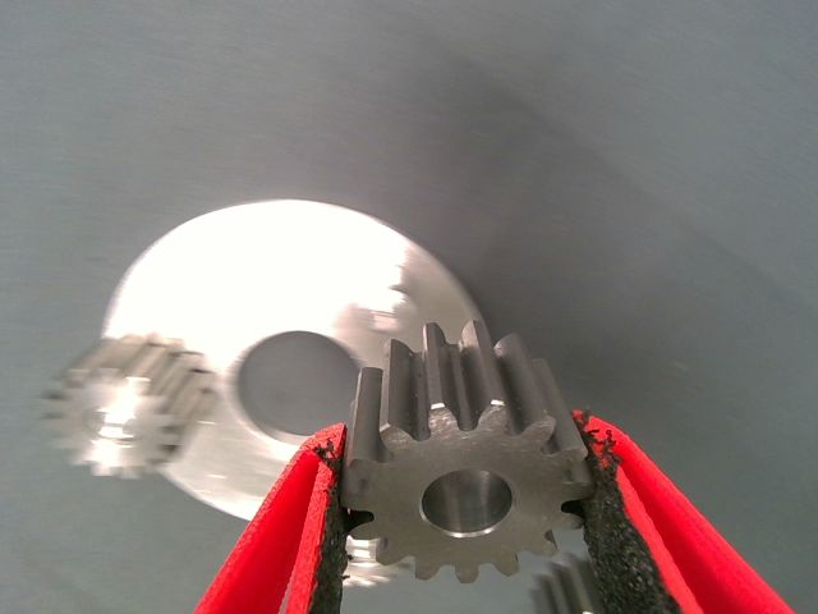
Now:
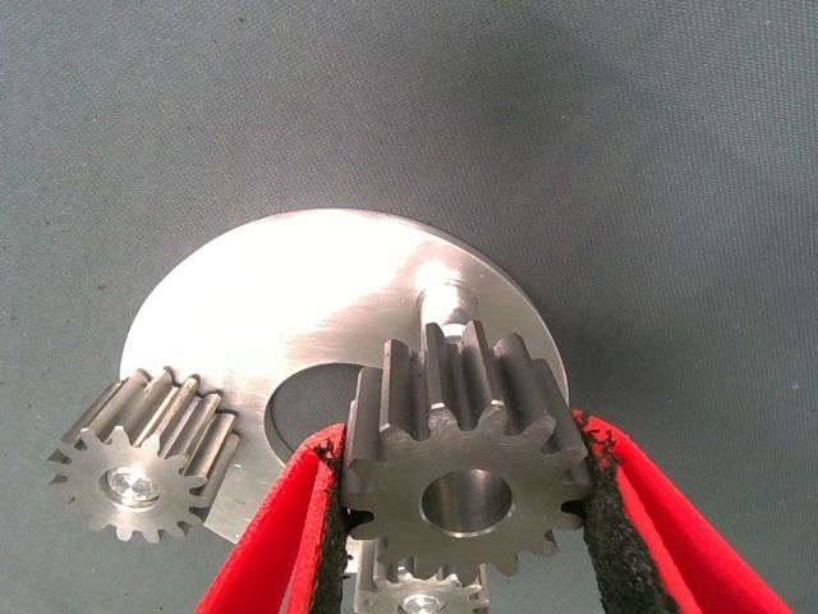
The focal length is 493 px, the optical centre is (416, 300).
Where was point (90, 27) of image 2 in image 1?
[101, 42]
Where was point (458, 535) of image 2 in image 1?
moved
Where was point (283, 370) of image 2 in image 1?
[252, 336]
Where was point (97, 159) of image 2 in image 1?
[100, 150]
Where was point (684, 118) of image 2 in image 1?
[585, 139]
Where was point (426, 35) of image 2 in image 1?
[378, 63]
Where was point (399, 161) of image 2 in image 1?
[354, 164]
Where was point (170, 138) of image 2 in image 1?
[164, 136]
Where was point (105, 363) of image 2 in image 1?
[94, 325]
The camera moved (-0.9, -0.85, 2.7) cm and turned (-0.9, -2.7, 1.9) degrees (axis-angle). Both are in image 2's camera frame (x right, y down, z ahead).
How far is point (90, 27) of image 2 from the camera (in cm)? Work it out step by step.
Match in image 1: (101, 42)
Lens distortion: small
With the camera's turn undone = (101, 42) rotated by (0.9, 2.7, -1.9) degrees = (122, 50)
Shift in x = 122 - 90 = 32 px
Pixels from centre = 122 - 416 = -294 px
Depth = (focal length * move right - pixels from centre * move ahead) / shift = (493 * (-0.9) - (-294) * 2.7) / 32 = (-443.7 - (-793.8)) / 32 = 350.1 / 32 = 10.9 cm
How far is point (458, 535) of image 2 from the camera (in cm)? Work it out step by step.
Match in image 1: it moved, so can't triangulate
Depth by eye: about 8.3 cm
